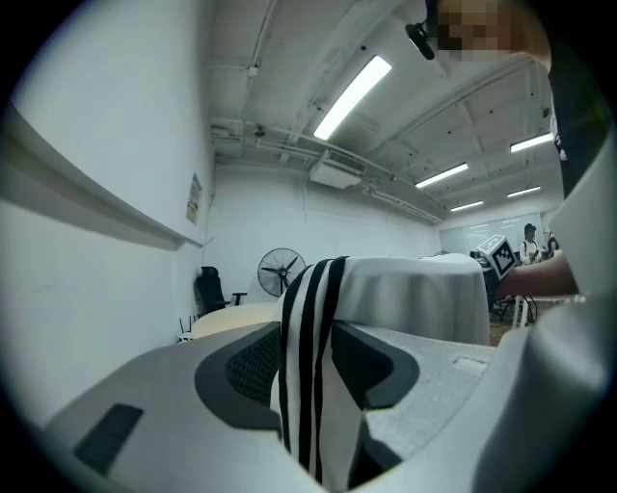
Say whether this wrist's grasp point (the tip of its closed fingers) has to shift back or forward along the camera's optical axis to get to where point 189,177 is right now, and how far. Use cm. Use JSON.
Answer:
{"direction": "forward", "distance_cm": 111.1}

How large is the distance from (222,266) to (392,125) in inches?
150.57

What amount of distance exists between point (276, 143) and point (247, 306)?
2.487 m

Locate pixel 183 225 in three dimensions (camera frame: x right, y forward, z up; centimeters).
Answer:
(-128.9, 122.3, 23.5)

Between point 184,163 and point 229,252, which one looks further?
point 229,252

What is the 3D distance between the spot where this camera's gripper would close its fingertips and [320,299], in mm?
13

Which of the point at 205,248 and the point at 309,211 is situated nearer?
the point at 205,248

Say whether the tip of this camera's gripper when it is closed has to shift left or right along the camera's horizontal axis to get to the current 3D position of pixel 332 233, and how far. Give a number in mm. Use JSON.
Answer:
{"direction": "right", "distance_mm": 493}

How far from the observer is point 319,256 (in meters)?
2.933

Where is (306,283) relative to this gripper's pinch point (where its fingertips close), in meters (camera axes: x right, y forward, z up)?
(-0.010, 0.015, 0.023)

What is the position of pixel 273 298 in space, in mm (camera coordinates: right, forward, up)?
(-629, 2466, -897)

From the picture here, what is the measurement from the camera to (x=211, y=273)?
6.198ft

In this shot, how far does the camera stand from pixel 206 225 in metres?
2.070

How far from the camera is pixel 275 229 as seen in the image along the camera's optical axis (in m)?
2.598

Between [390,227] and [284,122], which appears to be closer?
[284,122]

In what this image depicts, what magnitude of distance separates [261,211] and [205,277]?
1.442 m

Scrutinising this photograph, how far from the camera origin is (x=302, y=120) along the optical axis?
5.627ft

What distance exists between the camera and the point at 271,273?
2229mm

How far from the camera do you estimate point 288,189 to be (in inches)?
109.43

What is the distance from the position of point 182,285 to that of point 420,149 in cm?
505.4

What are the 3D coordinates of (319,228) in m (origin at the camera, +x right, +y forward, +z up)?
(0.222, 2.991, 0.411)

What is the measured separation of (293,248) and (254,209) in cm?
100.9

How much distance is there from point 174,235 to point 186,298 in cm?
78.6

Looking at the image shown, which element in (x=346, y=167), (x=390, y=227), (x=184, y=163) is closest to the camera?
(x=184, y=163)

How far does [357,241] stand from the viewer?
338.9 cm

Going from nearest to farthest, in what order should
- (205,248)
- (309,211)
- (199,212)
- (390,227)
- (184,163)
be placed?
(184,163)
(199,212)
(205,248)
(309,211)
(390,227)

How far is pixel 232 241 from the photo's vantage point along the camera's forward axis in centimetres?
225.7
